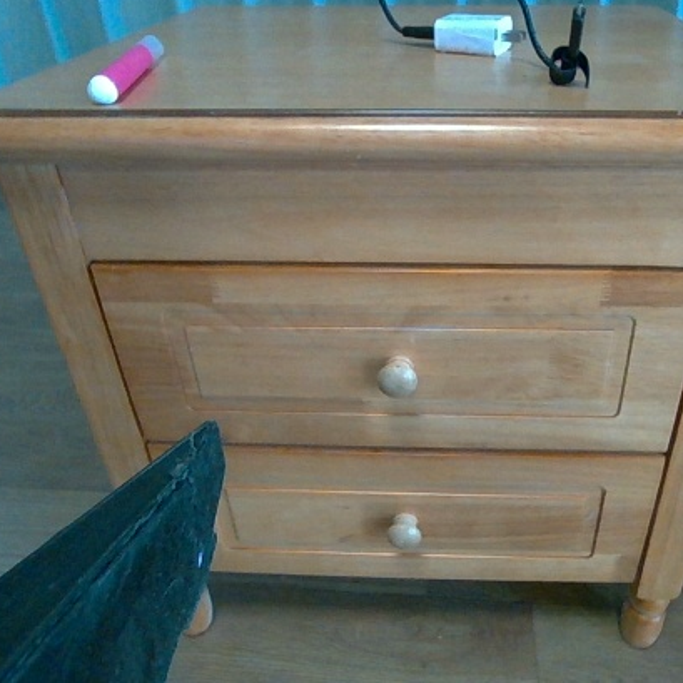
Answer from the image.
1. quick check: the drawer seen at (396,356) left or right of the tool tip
Compared with the jaws, the drawer is off to the left.
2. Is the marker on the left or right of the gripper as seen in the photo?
Relative to the gripper, the marker is on the left.
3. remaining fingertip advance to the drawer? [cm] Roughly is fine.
The gripper's remaining advance to be level with the drawer is 27 centimeters.
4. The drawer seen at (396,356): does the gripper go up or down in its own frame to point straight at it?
In the tool frame, the vertical direction toward the drawer seen at (396,356) is down.
